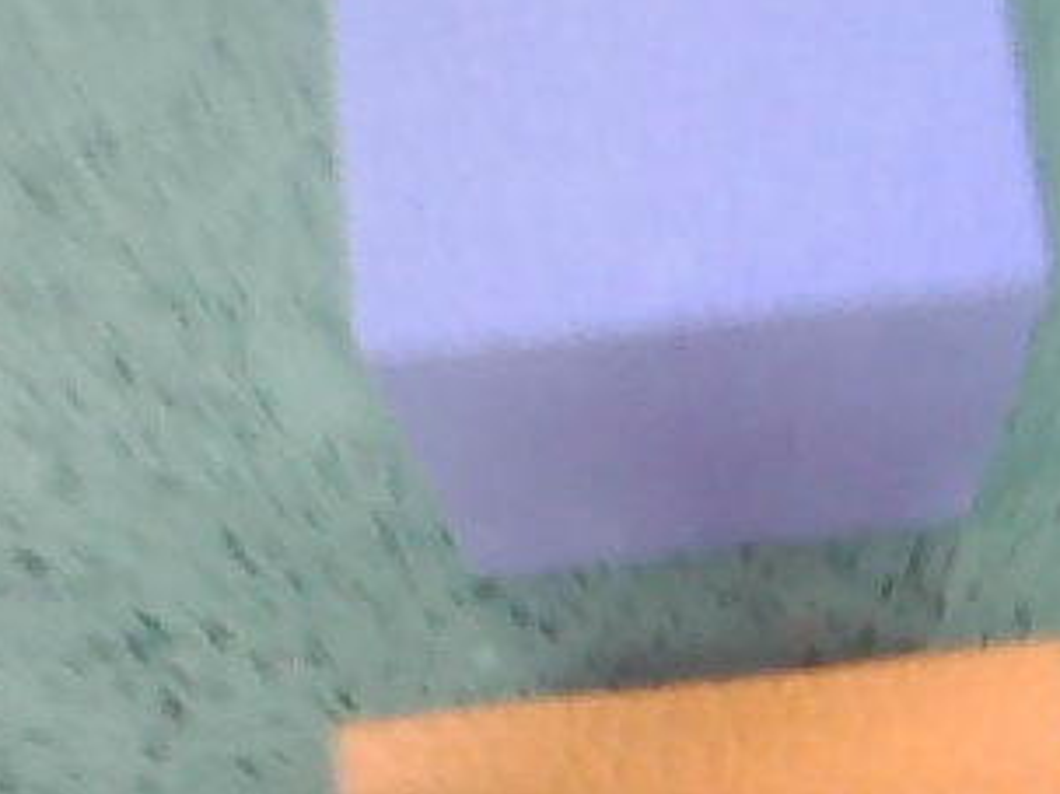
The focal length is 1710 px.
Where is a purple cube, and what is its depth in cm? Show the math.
Position in the image: (701, 229)
Endpoints: (347, 200), (1031, 160)
Size in the image = √((1031 − 347)² + (200 − 160)²) = 685 px
Physical size ≈ 6.1 cm
Distance = focal length × physical size ÷ size in the image = 1710 × 6.1 ÷ 685 = 15.2 cm
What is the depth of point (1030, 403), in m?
0.21
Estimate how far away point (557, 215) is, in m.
0.15
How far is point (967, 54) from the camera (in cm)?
15.8
